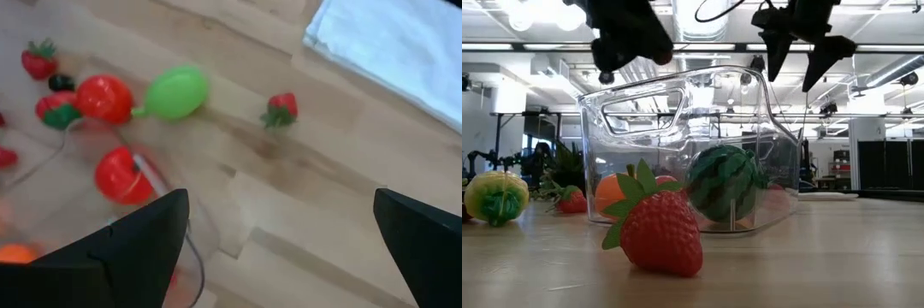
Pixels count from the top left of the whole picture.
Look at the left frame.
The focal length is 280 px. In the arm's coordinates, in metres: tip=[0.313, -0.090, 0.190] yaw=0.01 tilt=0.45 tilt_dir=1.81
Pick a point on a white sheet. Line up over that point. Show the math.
White sheet: at (423, 61)
Spot straight below the gripper: (292, 185)
Gap right in the image ≈ 0.143 m
Gap up in the image ≈ 0.135 m
Image right, in the arm's axes = (cos(yaw), sin(yaw)) = (cos(0.01), sin(0.01)) = (1.000, 0.010)
Image up, in the arm's axes = (-sin(yaw), cos(yaw)) = (-0.010, 1.000)
Move = gap right × image right + gap up × image up = 0.143 × (1.000, 0.010) + 0.135 × (-0.010, 1.000) = (0.142, 0.136) m
Target = tip + move = (0.313, -0.090) + (0.142, 0.136) = (0.455, 0.046) m
Distance to move = √(0.142² + 0.136²) = 0.197 m
Lined up already (within 0.02 m)? 0.197 ≥ 0.02, so no
